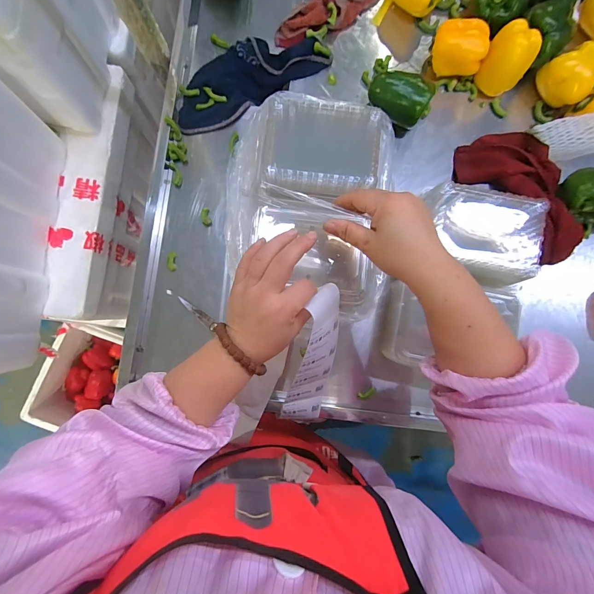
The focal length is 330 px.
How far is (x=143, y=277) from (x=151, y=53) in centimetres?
35.8

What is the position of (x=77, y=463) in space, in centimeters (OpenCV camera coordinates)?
(-15.9, 12.0, 23.6)

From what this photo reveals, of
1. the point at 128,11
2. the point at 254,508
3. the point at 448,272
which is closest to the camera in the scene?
the point at 254,508

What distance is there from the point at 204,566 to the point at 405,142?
0.616 m

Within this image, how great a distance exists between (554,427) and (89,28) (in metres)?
0.882

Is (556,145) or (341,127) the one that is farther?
(556,145)

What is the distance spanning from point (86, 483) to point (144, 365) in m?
0.292

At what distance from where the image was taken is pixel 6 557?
0.182 meters

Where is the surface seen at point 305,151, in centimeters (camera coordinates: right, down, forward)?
(1.2, -21.0, 47.3)

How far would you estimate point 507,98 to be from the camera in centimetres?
60.3

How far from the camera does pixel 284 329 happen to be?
321 mm

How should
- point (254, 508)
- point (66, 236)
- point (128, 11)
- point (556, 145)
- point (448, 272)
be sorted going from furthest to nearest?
point (66, 236), point (556, 145), point (128, 11), point (448, 272), point (254, 508)

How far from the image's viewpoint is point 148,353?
51.3 centimetres

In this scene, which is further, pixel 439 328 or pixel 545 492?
pixel 439 328

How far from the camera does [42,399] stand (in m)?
1.006

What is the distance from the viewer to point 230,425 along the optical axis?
33.8cm

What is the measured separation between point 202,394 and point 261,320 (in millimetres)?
94

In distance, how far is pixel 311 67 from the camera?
22.22 inches

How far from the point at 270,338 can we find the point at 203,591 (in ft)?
0.622

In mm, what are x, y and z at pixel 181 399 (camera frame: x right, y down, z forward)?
(-111, 99, 313)

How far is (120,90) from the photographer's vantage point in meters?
0.659

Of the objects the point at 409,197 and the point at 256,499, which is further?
the point at 409,197

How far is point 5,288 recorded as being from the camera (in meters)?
0.503
